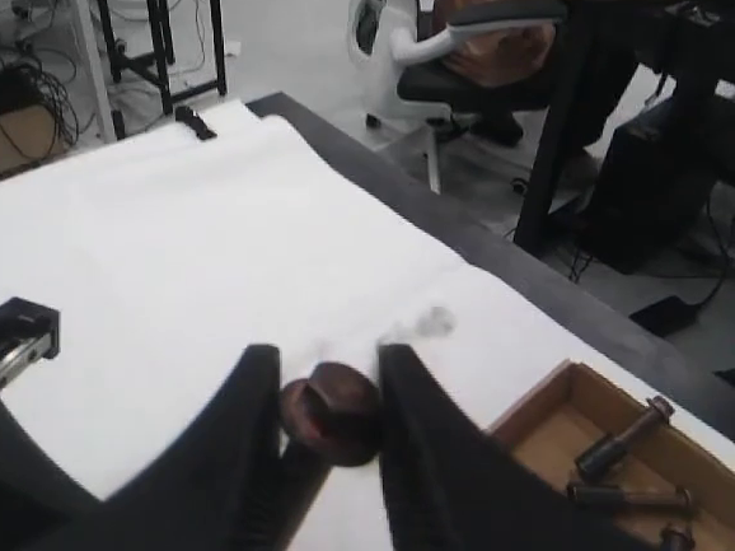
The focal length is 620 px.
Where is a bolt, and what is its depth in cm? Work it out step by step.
Position in the image: (595, 462)
Edge pixels: (580, 476), (666, 400)
Size in the image = √((666 - 580)² + (476 - 400)²) = 115 px
True size ≈ 8.1 cm
Distance from the camera = focal length · true size / size in the image = 620 · 8.1 / 115 = 43.7 cm
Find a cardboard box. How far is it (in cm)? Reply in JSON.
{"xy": [575, 405], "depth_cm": 50.0}
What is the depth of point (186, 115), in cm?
81.4
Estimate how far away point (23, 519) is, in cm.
16.3
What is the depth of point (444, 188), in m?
1.95
